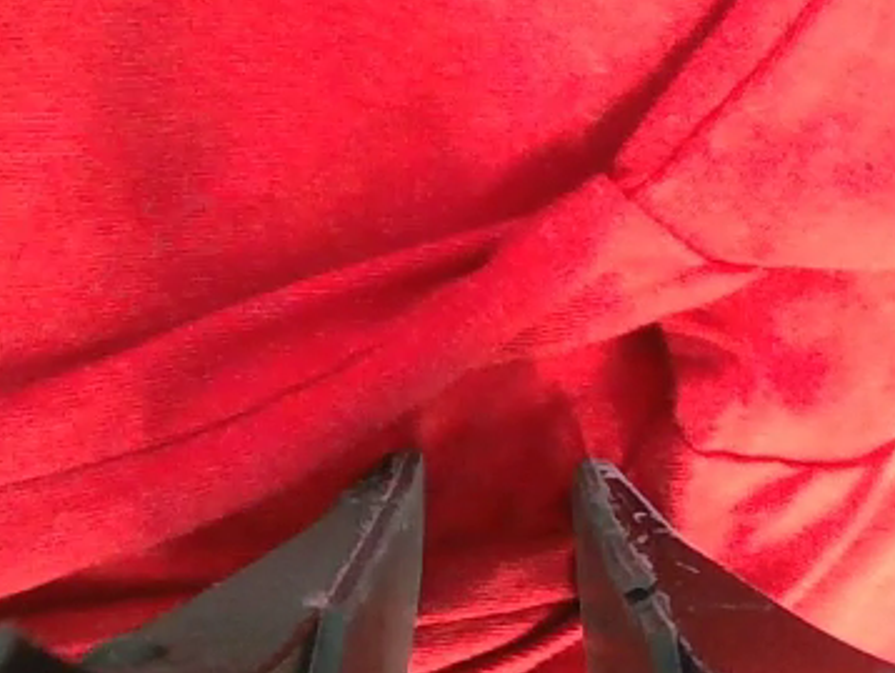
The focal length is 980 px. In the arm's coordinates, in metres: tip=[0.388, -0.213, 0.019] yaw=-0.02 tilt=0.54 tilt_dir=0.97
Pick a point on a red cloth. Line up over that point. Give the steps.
Red cloth: at (793, 138)
Spot straight below the gripper: (493, 488)
Gap right in the image ≈ 0.034 m
Gap up in the image ≈ 0.055 m
Image right, in the arm's axes = (cos(yaw), sin(yaw)) = (cos(-0.02), sin(-0.02)) = (1.000, -0.020)
Image up, in the arm's axes = (-sin(yaw), cos(yaw)) = (0.020, 1.000)
Move = gap right × image right + gap up × image up = 0.034 × (1.000, -0.020) + 0.055 × (0.020, 1.000) = (0.035, 0.054) m
Target = tip + move = (0.388, -0.213) + (0.035, 0.054) = (0.423, -0.159) m
Distance to move = √(0.035² + 0.054²) = 0.064 m
Already lined up (within 0.02 m)? 0.064 ≥ 0.02, so no
